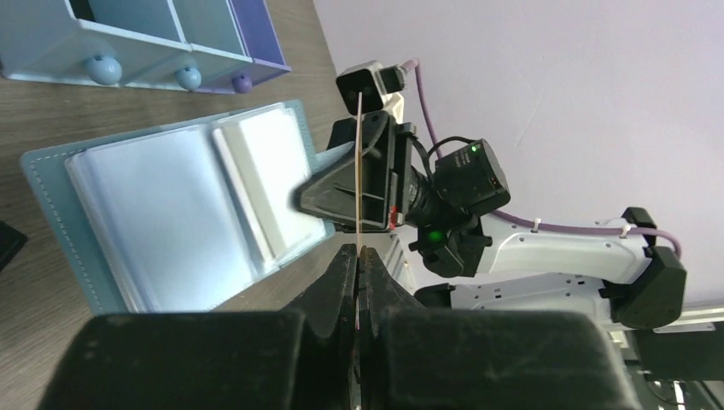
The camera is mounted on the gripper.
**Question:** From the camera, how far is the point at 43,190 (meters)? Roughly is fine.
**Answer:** Around 0.15 meters.

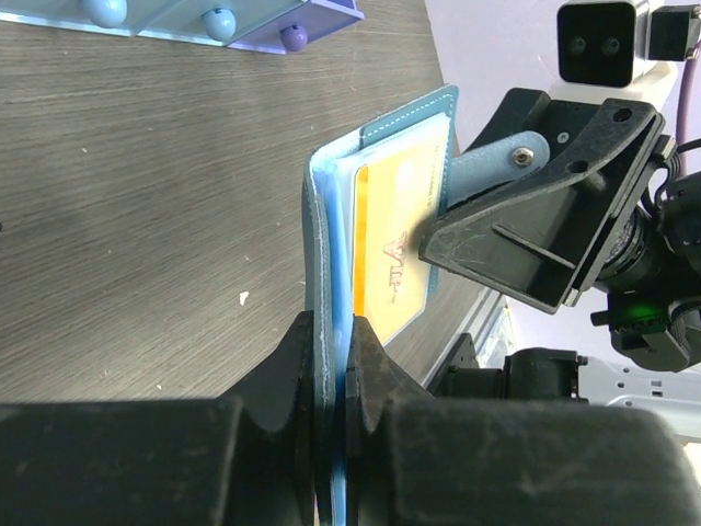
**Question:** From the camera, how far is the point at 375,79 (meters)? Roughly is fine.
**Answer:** Around 0.52 meters.

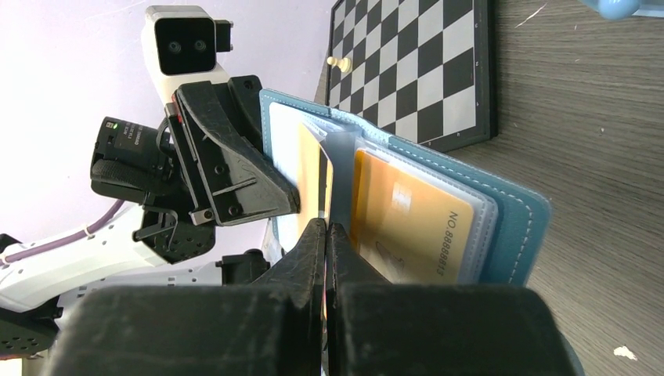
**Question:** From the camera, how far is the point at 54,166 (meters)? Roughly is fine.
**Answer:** Around 0.62 meters.

